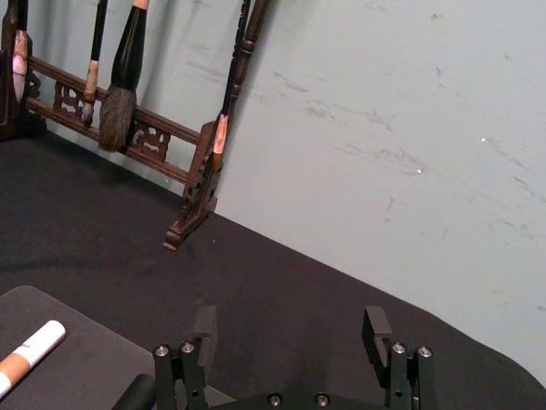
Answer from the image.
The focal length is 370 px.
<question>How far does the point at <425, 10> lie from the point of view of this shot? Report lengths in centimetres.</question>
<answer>It's roughly 31.6 cm from the lens.</answer>
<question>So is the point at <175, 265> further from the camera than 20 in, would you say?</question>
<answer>No</answer>
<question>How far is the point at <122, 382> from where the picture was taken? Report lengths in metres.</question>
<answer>Somewhere near 0.235 m.</answer>
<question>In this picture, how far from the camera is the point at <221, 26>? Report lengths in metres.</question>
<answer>Close to 0.373 m.</answer>
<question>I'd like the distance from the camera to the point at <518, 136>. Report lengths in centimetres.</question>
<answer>32.8 cm.</answer>
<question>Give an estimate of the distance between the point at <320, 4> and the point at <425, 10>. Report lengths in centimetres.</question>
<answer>9.3 cm</answer>
